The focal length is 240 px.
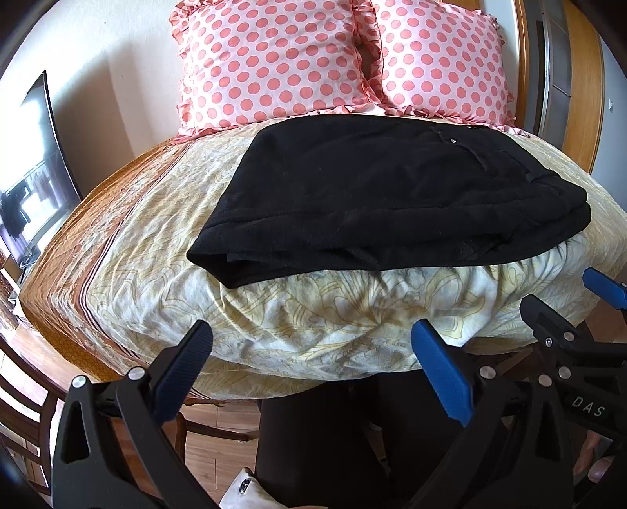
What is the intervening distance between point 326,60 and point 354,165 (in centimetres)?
42.7

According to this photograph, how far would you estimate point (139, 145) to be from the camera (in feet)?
1.965

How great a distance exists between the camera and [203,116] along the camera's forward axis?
47.2cm

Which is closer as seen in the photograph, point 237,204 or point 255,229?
point 255,229

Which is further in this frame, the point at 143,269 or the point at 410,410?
the point at 410,410

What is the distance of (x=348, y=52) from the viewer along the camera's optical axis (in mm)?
409

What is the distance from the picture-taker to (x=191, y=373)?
80mm

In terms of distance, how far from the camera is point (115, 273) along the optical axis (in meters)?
0.155

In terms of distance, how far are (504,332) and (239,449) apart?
0.886 m

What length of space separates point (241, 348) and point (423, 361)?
12.7 centimetres

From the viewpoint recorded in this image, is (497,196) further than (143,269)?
No

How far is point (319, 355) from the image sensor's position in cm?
15.7

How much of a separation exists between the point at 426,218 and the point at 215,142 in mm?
424

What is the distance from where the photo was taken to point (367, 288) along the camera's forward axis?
130mm

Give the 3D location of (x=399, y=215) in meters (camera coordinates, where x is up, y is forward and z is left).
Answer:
(0.020, 0.111, -0.042)

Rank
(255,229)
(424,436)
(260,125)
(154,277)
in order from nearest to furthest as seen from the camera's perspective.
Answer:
(255,229)
(154,277)
(424,436)
(260,125)

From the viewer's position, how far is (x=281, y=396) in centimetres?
30.2

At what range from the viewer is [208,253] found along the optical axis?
0.112 meters

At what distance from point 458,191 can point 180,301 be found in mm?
201

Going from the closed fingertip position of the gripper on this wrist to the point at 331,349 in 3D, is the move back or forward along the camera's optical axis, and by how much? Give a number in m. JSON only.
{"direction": "forward", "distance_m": 0.021}

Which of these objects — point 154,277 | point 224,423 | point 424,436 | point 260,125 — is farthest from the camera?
point 224,423

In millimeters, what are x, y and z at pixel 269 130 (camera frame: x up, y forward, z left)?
(154, 266, 54)

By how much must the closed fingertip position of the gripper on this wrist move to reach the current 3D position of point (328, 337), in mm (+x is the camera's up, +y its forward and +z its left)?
(-16, 13, -10)

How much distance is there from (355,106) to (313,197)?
0.436m

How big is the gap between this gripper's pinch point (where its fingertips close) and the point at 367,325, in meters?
0.036

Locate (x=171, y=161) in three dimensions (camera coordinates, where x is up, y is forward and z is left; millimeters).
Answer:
(178, 372, 266)

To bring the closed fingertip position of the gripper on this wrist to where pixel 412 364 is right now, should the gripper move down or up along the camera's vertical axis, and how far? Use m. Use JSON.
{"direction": "down", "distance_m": 0.057}
